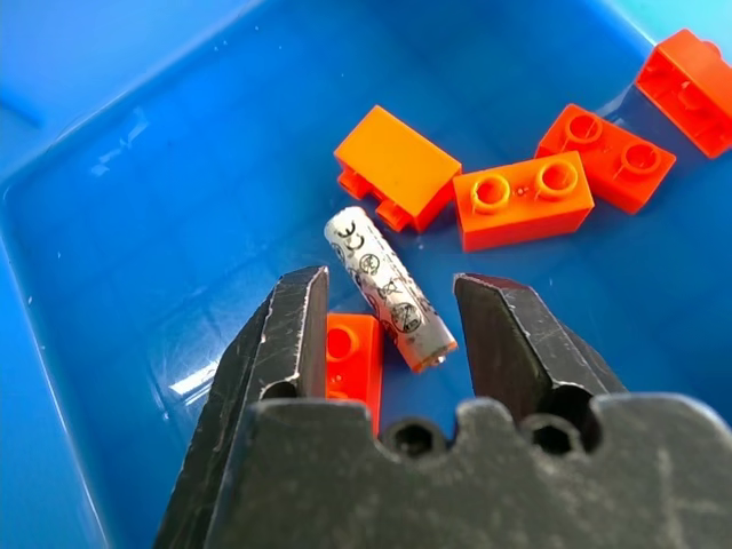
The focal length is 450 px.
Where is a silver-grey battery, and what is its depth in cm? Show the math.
Pixel: (410, 320)
Edge pixels: (338, 214), (439, 363)
Size in pixels = √((439 - 338)² + (363 - 214)²) = 180 px
Real size ≈ 5.0 cm
Depth = focal length × real size / size in pixels = 450 × 5.0 / 180 = 12.5 cm
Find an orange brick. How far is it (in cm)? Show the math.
Pixel: (534, 199)
Edge pixels: (457, 214), (588, 188)
Size in pixels = √((588 - 457)² + (214 - 188)²) = 134 px
Real size ≈ 3.3 cm
Depth = focal length × real size / size in pixels = 450 × 3.3 / 134 = 11.1 cm
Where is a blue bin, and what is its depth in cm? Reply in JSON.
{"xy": [172, 132], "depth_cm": 16.9}
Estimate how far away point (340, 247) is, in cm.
13.1
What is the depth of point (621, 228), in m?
0.125
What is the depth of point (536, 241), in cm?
12.9
